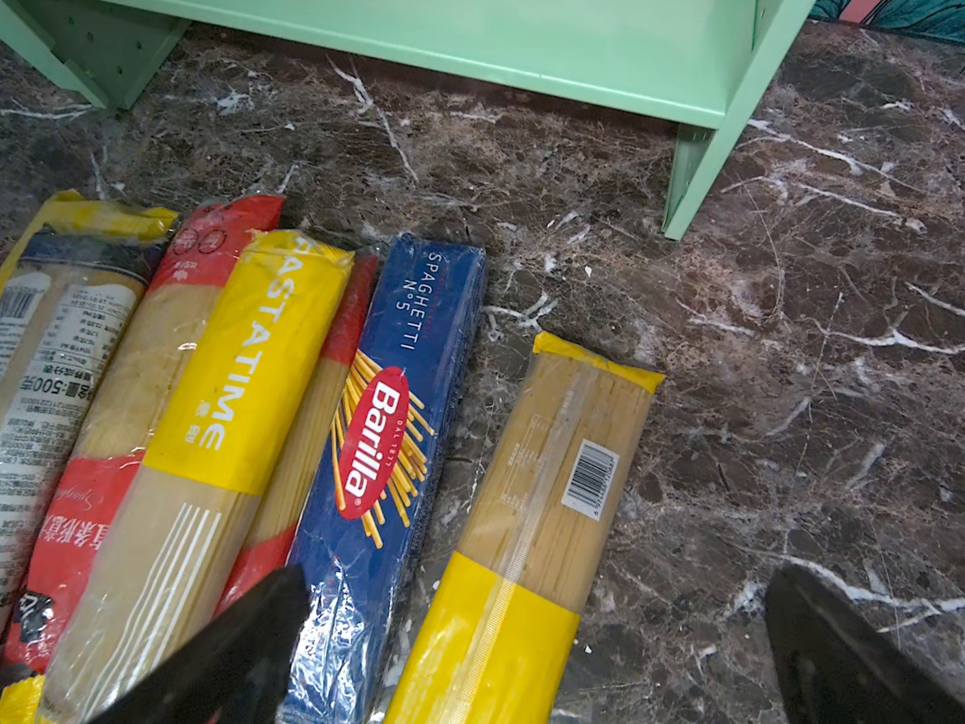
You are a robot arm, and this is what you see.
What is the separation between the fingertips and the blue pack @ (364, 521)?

Distance is 18.9 centimetres.

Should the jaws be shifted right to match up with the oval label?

no

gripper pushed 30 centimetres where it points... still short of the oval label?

no

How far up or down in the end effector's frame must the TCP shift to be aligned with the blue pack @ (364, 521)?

It's 11.5 centimetres down.

